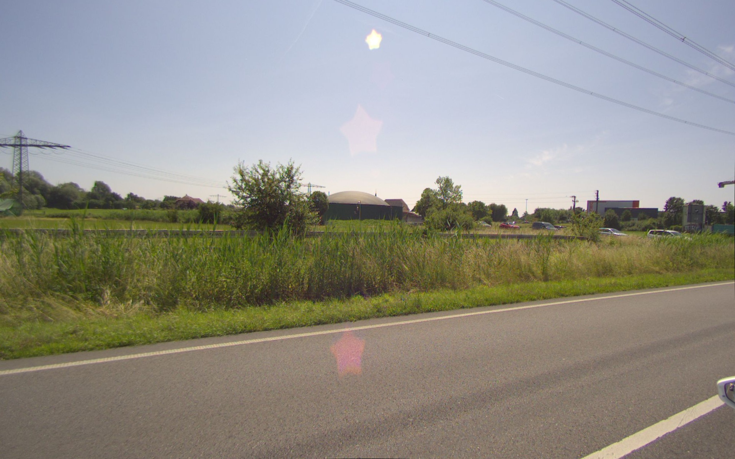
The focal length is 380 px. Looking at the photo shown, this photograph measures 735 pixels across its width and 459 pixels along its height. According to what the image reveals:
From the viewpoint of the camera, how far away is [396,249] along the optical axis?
32.6 ft

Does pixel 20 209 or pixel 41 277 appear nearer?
pixel 41 277

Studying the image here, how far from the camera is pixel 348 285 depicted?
8.68 metres

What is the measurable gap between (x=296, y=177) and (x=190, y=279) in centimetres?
955

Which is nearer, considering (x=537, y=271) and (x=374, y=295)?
(x=374, y=295)

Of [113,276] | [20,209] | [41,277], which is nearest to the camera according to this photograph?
[41,277]

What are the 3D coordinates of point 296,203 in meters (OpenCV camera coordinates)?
(-3.23, -1.22, 16.45)

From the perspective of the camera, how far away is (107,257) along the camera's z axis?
7376 millimetres

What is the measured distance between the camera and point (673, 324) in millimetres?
6375

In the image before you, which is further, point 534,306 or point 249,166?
point 249,166

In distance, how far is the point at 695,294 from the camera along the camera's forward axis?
31.4ft

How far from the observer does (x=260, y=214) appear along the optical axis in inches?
627

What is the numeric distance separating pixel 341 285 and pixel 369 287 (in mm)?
761

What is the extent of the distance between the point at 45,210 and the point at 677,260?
9807 cm

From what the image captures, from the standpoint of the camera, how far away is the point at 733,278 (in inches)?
526

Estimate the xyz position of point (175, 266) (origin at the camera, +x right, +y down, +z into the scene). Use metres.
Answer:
(-3.81, 0.64, 7.39)

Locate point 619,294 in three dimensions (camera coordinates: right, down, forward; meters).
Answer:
(6.18, 1.48, 9.34)

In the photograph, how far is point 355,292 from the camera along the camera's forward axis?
8.62 meters

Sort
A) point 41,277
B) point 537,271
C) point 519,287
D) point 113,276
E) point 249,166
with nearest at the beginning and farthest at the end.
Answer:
point 41,277, point 113,276, point 519,287, point 537,271, point 249,166

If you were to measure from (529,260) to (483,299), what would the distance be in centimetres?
569

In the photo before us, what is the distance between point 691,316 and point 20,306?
37.6ft

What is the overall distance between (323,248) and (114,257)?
4185mm

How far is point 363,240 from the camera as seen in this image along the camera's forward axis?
959 cm
